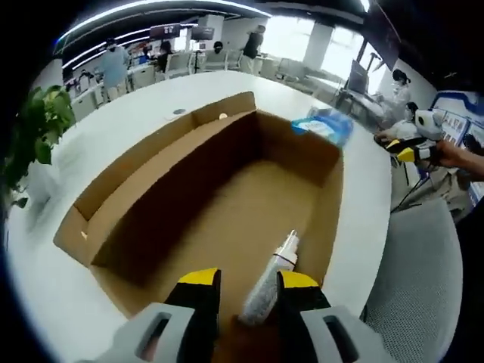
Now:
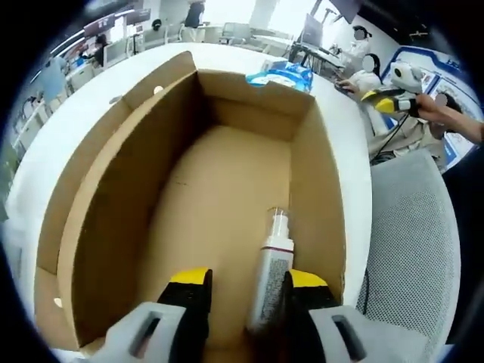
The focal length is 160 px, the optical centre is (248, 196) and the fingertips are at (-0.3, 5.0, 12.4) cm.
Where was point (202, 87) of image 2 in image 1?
[257, 123]
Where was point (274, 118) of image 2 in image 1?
[309, 161]
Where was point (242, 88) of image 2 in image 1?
[288, 131]
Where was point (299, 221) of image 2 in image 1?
[306, 244]
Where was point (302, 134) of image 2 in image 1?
[328, 181]
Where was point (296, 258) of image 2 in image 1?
[295, 269]
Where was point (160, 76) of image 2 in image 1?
[226, 106]
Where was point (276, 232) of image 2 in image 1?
[286, 246]
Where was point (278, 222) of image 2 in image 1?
[290, 240]
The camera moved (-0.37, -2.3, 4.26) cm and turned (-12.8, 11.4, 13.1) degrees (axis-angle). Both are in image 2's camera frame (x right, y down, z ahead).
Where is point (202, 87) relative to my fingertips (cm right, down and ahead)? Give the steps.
Same point in image 1: (257, 123)
Lens distortion: too large to triangulate
Estimated depth ≈ 16.1 cm
Right of the camera ≈ -5.9 cm
Down from the camera ≈ -13.9 cm
Offset = (right, down, depth) - fingertips = (-5.9, -13.9, 16.1) - (-0.3, 5.0, 12.4) = (-5.6, -18.9, 3.7) cm
Between the fingers? no
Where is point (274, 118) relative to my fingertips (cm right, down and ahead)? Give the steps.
Same point in image 1: (309, 161)
Lens distortion: small
Without the rotation = (309, 161) rotated by (12.8, -11.4, -13.1) degrees = (265, 114)
Shift in x = 265 - 274 = -9 px, too small to triangulate
Estimated depth ≈ 19.7 cm
Right of the camera ≈ 3.4 cm
Down from the camera ≈ -10.7 cm
Offset = (right, down, depth) - fingertips = (3.4, -10.7, 19.7) - (-0.3, 5.0, 12.4) = (3.7, -15.7, 7.3) cm
Between the fingers? no
